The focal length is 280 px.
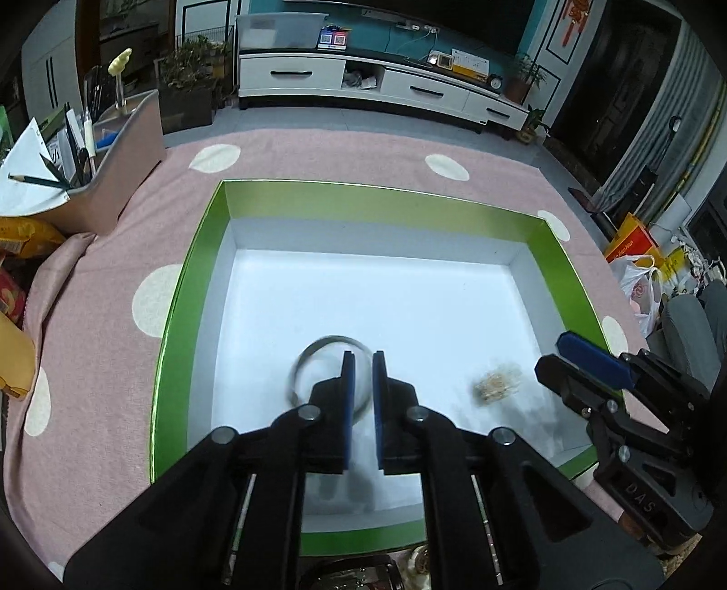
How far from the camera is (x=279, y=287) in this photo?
207 mm

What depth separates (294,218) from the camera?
197 mm

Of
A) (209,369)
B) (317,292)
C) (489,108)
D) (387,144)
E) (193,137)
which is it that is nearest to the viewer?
(209,369)

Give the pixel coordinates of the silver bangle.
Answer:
[311,350]

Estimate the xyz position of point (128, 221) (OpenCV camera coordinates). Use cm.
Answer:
(-25.3, -7.1, 21.5)

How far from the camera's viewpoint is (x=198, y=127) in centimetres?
115.2

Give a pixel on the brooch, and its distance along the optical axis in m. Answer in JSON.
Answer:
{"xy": [497, 386], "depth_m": 0.183}

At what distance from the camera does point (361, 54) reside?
119.1 cm

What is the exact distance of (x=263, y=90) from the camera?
122.8cm

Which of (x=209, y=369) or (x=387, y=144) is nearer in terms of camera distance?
(x=209, y=369)

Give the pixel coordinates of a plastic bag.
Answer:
(640,286)

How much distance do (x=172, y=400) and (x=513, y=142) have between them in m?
2.578

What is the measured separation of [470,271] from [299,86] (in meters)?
1.591

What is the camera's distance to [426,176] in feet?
1.133

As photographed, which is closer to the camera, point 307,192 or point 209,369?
point 209,369

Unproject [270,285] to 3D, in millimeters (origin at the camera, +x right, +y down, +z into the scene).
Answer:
(-71, -1, 207)

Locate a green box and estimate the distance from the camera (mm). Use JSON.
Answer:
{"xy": [199, 254], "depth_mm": 138}

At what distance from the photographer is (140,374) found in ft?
0.477

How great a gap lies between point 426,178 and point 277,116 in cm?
138.1

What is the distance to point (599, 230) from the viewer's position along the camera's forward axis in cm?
140.6

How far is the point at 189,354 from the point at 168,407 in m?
0.036
